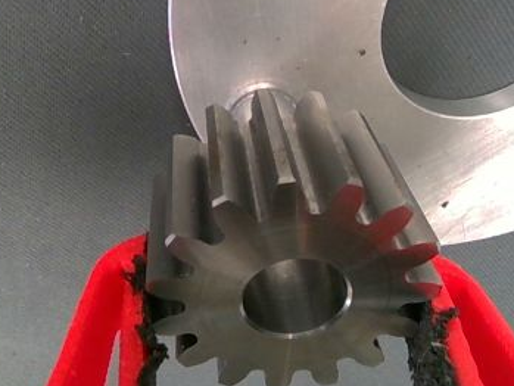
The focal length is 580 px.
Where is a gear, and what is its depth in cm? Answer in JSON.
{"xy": [290, 257], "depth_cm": 7.7}
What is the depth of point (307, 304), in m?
0.087
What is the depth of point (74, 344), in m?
0.072
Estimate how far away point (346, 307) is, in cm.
8.3
